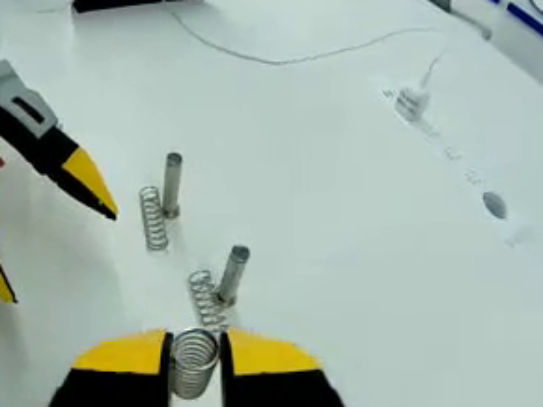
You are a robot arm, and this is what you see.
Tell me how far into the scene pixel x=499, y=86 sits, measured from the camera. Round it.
67 centimetres

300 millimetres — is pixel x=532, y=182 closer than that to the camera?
no

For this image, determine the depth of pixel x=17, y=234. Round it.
25 centimetres

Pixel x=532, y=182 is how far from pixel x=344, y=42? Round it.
37 centimetres

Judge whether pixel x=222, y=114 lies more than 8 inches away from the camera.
yes

